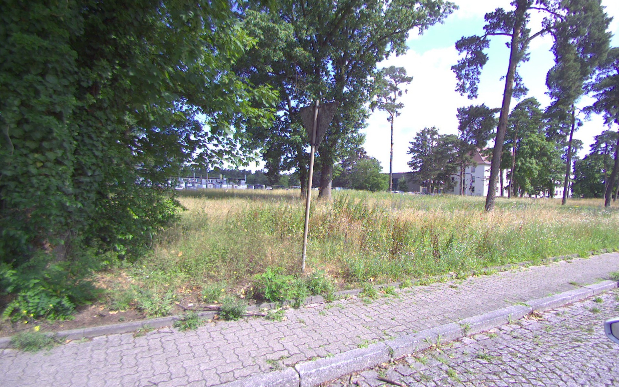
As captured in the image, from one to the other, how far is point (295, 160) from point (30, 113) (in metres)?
26.1

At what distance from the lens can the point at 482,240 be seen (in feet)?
24.0

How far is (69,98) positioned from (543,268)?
8.23 meters

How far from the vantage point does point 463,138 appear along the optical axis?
20543 millimetres

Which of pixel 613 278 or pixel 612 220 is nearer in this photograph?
pixel 613 278

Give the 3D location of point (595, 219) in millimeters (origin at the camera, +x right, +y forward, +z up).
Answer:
(9606, 10739, -760)

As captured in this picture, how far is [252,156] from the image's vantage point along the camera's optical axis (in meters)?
7.45

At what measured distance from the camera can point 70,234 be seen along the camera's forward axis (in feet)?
13.7

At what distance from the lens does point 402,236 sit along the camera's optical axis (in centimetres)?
634

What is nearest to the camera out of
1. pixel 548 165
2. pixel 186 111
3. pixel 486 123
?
pixel 186 111

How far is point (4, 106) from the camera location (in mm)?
3218

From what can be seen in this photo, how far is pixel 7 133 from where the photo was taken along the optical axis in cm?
335

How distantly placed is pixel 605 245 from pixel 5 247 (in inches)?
515

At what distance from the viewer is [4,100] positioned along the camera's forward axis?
318 centimetres

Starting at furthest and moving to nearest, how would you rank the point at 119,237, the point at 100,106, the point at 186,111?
the point at 186,111
the point at 119,237
the point at 100,106

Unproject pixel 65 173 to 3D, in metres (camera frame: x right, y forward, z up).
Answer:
(-3.22, 4.15, 0.28)

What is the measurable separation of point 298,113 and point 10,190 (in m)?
3.75

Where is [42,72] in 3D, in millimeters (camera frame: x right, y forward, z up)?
(-2839, 3343, 1252)

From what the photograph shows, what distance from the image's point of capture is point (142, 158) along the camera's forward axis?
24.7ft

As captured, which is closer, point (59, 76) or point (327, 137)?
point (59, 76)

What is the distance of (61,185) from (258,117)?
3.98m

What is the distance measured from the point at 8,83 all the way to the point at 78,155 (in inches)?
45.2

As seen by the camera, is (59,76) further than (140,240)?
No
